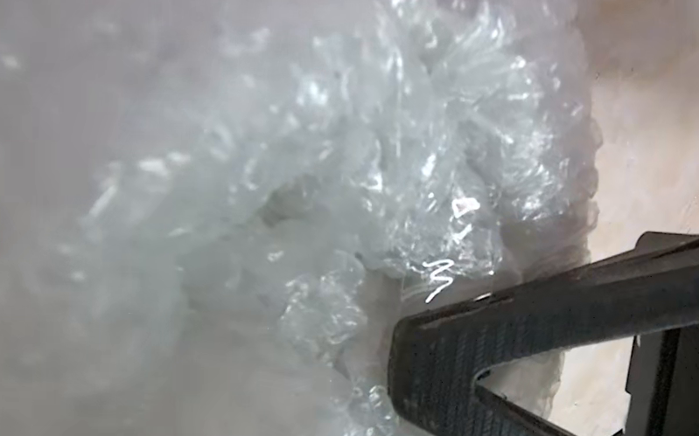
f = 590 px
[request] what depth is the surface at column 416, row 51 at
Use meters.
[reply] 0.083
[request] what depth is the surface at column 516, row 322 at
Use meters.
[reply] 0.102
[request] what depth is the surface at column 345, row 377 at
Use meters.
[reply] 0.102
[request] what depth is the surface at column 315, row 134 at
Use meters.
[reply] 0.078
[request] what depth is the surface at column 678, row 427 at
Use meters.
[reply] 0.109
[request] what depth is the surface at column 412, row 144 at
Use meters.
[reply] 0.089
